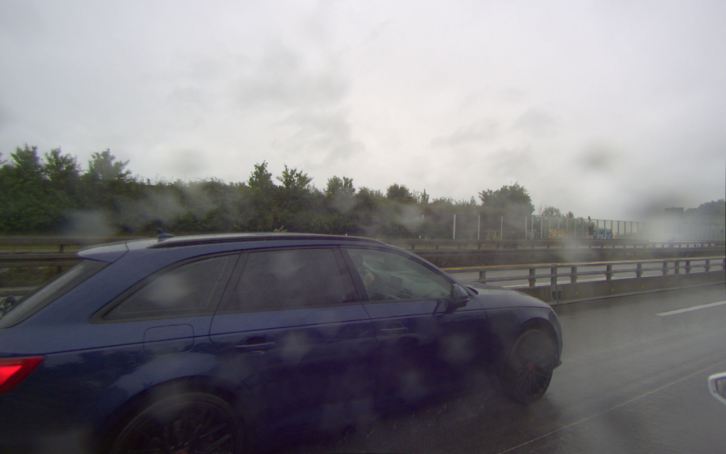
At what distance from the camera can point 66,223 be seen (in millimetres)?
29624

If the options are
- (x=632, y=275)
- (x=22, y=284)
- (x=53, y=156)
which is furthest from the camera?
(x=53, y=156)

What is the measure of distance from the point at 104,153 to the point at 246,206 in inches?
493

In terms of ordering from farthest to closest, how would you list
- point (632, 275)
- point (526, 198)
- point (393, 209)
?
point (526, 198), point (393, 209), point (632, 275)

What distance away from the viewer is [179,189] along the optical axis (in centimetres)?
3564

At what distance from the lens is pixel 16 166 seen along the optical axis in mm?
29078

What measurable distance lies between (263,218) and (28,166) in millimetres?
18546

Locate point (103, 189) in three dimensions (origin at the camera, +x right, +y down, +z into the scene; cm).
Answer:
(-2191, -323, 3114)

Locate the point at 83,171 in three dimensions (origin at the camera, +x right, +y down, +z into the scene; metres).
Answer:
(-25.65, -5.05, 33.87)

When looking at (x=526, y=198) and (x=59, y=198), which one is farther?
(x=526, y=198)

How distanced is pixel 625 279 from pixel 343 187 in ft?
121

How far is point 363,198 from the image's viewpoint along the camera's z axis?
4622 centimetres

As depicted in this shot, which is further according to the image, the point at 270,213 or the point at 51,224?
the point at 270,213

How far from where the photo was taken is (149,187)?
3391 cm

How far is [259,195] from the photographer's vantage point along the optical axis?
38030 millimetres

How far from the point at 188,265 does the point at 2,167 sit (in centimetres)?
3969

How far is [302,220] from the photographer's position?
39.9m

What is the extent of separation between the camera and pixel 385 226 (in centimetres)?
4517

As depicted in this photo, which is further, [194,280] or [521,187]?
[521,187]

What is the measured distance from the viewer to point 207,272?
2.01m

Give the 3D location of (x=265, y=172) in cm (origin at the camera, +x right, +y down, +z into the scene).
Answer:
(-1091, -598, 4046)

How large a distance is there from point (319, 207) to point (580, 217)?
42.2 meters

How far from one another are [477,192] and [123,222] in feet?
162
